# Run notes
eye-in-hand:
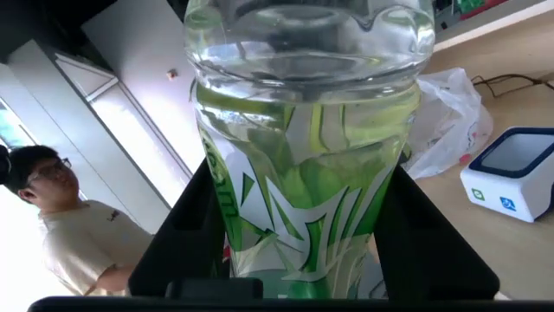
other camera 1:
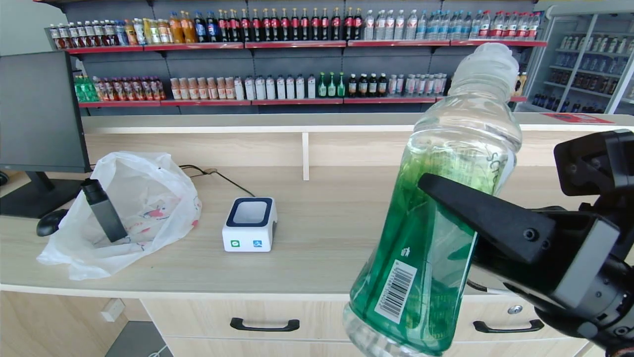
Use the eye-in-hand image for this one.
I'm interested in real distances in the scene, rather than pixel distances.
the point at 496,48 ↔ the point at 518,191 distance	536 millimeters
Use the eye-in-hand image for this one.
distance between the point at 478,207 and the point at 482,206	6 millimeters
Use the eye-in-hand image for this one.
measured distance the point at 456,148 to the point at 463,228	185 millimeters
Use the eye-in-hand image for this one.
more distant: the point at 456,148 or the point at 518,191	the point at 456,148
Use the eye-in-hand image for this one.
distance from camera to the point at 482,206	413 millimeters
